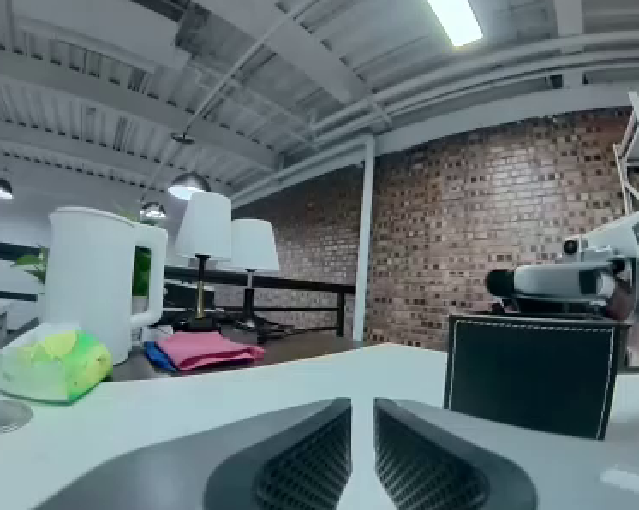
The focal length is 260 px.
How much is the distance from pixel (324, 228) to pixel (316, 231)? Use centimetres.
13.7 centimetres
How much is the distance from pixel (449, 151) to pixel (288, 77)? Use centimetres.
174.8 centimetres
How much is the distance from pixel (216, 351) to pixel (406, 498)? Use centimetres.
40.3 centimetres
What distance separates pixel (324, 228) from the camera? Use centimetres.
313.6 centimetres
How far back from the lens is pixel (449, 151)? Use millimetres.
2196 millimetres
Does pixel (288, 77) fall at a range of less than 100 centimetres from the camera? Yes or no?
No
